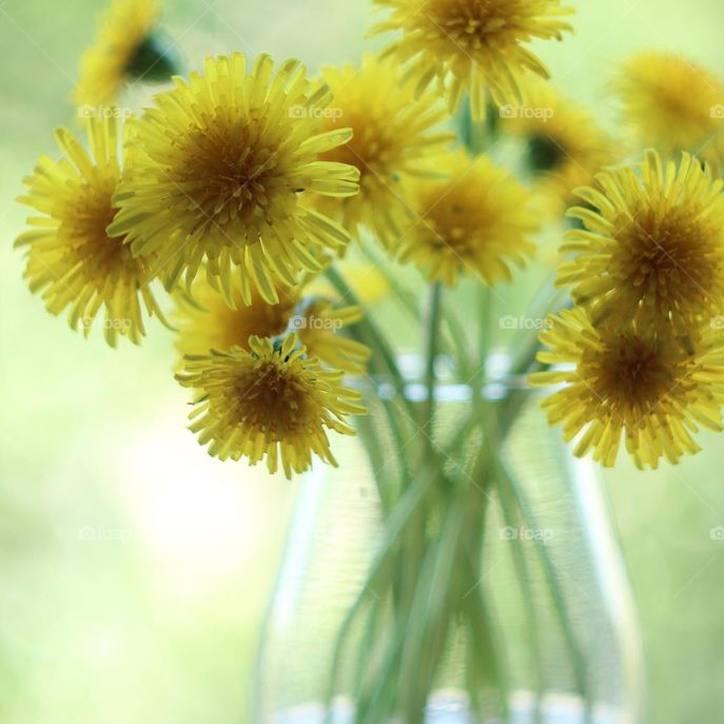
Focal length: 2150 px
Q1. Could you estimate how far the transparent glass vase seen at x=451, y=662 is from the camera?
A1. 43.4 cm.

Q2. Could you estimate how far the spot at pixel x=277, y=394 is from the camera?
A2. 40.2 cm.

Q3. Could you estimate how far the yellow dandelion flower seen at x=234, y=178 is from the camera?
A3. 39.9 cm.

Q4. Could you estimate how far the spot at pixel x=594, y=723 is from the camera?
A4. 44.3 cm.

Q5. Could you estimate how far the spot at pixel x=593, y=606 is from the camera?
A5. 44.7 cm.

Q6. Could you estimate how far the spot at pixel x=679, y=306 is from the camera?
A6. 41.1 cm.

